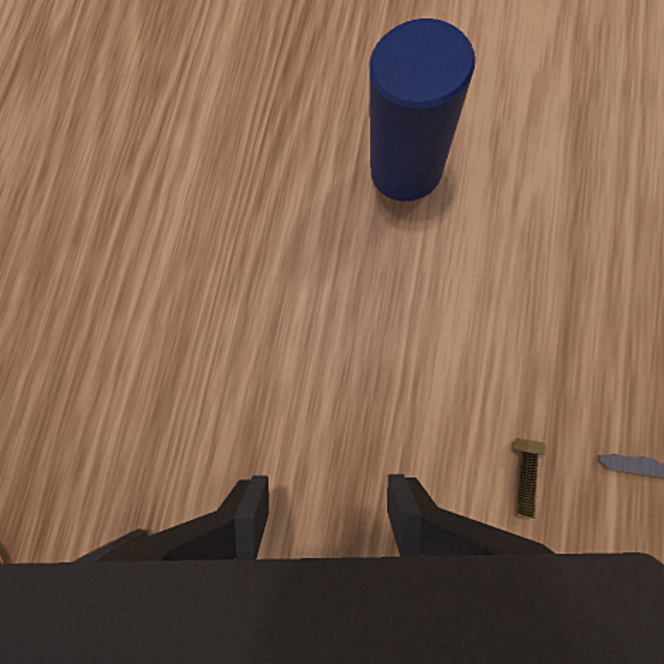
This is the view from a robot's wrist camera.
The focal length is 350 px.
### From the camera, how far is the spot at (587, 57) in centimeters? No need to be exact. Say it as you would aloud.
Sixteen centimetres.

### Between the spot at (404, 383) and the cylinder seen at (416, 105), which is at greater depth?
The spot at (404, 383).

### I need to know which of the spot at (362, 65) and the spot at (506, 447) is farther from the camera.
The spot at (362, 65).

